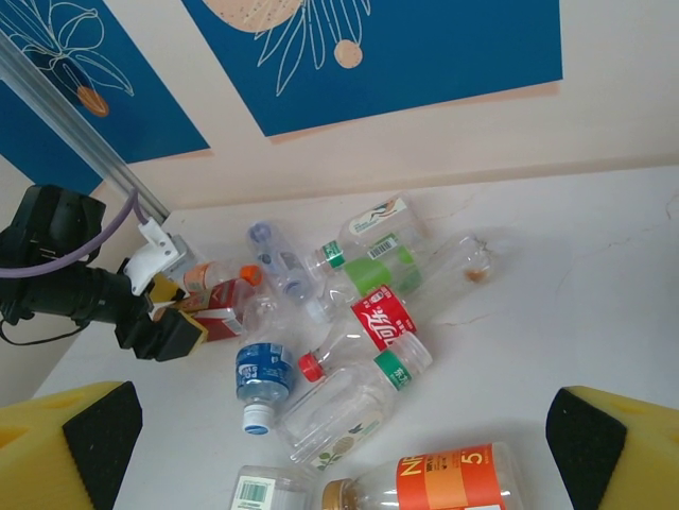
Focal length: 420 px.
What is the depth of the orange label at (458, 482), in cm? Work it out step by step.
Physical span ≈ 7.3 cm
Endpoints: (398, 492), (495, 477)
Span in pixels = sqrt((495 - 398)^2 + (492 - 477)^2) = 98 px
Distance from the camera = focal length * physical span / span in pixels = 420 * 7.3 / 98 = 31.3 cm
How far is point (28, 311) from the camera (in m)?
0.392
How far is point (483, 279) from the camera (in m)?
0.475
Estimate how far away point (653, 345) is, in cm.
35.9
